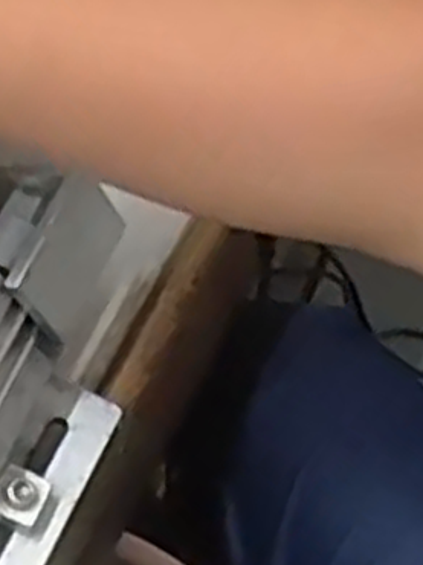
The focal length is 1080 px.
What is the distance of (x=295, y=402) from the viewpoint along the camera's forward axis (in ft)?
2.126

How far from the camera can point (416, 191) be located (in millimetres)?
336

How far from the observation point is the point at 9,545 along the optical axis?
0.404 m

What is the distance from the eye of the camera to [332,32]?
0.322 m

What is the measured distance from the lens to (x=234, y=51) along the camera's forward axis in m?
0.322

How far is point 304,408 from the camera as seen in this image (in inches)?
25.34

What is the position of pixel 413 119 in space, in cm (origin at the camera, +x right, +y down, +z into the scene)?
(5.7, -4.5, 32.0)

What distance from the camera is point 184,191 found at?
1.176ft

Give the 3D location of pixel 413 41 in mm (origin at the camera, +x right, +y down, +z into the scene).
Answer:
(56, -67, 322)

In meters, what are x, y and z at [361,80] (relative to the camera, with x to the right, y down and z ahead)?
(0.042, -0.056, 0.319)

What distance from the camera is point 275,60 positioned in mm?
322

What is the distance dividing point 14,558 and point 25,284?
10.6 centimetres

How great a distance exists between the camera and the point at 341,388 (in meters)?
0.658
